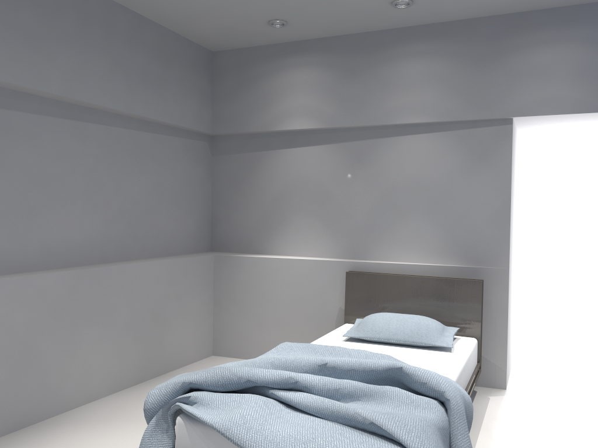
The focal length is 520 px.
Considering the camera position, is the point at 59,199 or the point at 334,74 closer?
the point at 59,199

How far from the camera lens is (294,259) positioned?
4341 mm

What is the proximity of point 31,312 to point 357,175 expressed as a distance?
8.45 feet

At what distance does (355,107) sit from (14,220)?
261cm

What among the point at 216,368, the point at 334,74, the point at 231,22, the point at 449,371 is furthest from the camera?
the point at 334,74

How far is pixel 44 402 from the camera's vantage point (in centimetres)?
316

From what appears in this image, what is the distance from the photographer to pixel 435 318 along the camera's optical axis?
381 cm

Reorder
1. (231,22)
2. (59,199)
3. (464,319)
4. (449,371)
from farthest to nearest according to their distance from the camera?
(231,22) > (464,319) > (59,199) > (449,371)

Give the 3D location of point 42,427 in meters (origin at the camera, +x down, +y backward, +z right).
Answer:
(1.20, -3.07, -1.52)

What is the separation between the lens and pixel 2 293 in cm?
291

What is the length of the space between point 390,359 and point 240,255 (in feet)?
6.50

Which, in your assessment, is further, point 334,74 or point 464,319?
point 334,74

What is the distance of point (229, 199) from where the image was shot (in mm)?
4838

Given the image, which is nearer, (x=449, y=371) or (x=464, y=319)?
(x=449, y=371)

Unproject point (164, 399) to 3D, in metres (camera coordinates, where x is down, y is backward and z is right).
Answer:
(0.78, -2.32, -0.60)

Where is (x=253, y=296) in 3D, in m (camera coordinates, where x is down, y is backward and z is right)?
(0.62, -4.47, -0.39)

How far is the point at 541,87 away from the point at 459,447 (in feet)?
8.68

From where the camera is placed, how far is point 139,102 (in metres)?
3.87

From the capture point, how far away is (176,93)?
427cm

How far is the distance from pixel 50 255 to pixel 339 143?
236 cm

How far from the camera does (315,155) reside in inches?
175

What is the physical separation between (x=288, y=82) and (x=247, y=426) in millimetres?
3177

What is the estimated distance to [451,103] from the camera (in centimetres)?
391
